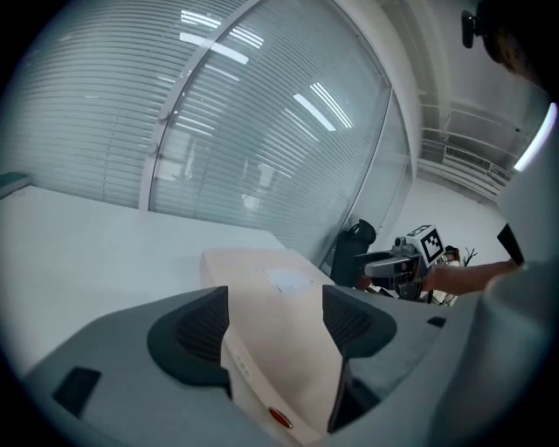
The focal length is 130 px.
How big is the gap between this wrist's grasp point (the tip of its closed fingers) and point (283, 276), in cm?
11.7

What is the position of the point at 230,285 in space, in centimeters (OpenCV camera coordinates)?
(-6.4, 8.0, 15.6)

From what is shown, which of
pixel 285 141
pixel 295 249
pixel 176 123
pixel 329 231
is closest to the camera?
pixel 176 123

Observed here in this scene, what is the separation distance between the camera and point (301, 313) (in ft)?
0.519

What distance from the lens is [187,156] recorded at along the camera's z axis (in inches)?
13.20

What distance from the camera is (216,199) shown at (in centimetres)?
44.7

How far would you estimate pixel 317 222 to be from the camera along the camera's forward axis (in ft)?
2.644

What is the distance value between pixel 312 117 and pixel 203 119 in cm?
44.4

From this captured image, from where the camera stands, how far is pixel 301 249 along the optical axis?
842mm

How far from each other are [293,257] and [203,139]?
0.442 m

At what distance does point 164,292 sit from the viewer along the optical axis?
0.505 feet

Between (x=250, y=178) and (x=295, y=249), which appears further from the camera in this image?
(x=295, y=249)

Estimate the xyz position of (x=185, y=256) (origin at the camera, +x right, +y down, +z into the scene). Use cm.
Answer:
(-20.9, 7.4, 25.3)

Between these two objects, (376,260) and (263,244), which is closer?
(376,260)

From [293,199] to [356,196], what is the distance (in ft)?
1.809

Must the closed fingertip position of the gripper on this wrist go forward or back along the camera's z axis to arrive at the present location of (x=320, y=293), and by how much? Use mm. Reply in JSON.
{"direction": "forward", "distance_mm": 107}

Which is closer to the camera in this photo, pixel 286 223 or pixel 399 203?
pixel 286 223

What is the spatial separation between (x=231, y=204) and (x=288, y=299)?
412mm

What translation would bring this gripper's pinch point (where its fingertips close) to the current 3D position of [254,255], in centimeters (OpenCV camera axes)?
(-5.6, 0.8, 13.4)

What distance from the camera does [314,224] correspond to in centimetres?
80.4

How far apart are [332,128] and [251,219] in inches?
23.79

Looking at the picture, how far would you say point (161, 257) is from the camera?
208mm

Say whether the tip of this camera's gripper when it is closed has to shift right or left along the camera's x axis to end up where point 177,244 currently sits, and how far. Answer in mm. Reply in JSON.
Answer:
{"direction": "left", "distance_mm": 254}

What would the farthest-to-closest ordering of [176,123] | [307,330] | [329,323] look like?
[176,123] > [307,330] > [329,323]

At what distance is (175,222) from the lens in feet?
1.126

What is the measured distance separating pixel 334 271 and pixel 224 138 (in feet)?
3.304

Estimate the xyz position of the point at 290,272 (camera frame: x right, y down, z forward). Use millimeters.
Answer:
(20, 94, 240)
